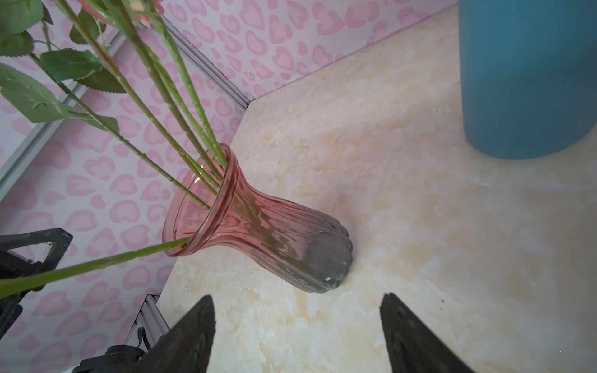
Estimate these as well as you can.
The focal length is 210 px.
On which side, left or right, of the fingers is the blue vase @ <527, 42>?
right
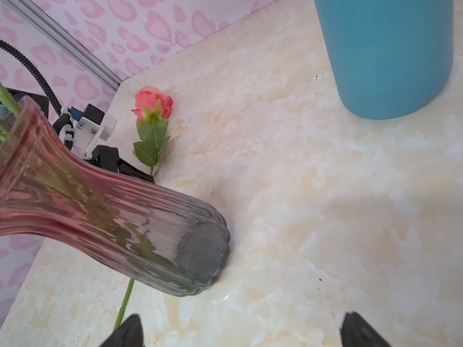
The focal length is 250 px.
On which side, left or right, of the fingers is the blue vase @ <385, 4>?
right
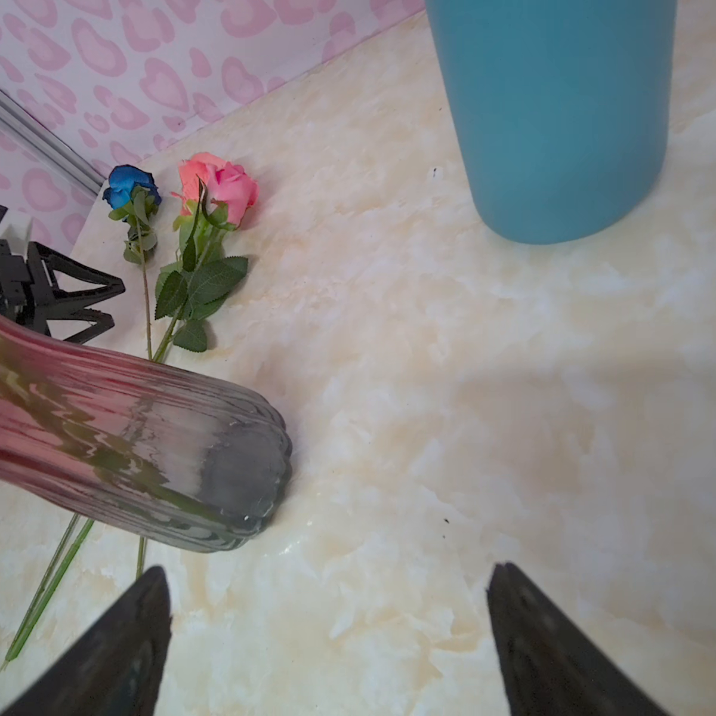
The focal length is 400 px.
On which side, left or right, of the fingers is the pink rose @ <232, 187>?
left
